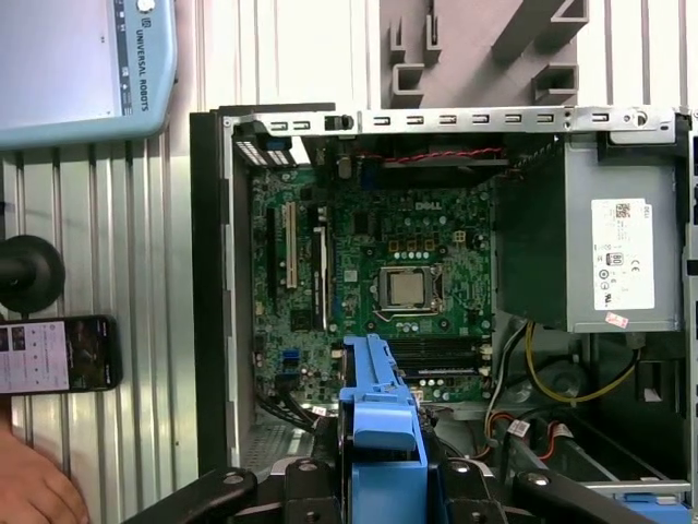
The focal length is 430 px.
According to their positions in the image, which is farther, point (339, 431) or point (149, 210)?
point (149, 210)

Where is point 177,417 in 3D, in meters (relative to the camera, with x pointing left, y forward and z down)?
(0.185, 0.461, 0.162)

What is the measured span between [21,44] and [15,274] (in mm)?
233

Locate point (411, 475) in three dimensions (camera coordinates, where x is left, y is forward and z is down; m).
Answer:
(-0.017, 0.117, 0.057)

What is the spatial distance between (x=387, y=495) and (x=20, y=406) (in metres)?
0.512

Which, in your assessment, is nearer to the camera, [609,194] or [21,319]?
[609,194]

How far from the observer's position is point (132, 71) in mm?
418

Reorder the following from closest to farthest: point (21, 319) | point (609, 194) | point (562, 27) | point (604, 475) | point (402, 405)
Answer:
point (402, 405), point (609, 194), point (604, 475), point (562, 27), point (21, 319)

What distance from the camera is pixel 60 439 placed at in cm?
46.3

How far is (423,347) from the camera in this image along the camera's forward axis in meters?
0.437

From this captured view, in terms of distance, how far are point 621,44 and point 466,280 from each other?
0.302 metres

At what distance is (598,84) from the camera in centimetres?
45.4

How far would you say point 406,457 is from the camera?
125mm

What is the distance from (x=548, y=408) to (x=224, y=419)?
310 mm

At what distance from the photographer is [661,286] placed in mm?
299

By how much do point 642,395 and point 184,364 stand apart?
41.5 cm

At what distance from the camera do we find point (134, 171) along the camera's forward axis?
459 mm

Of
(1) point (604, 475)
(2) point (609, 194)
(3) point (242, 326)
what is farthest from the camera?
(3) point (242, 326)

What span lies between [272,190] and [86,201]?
20.5cm

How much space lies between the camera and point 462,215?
0.442 metres

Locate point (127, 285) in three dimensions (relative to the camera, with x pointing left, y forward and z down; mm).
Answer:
(238, 460, 20)

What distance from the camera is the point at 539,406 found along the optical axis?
17.38 inches
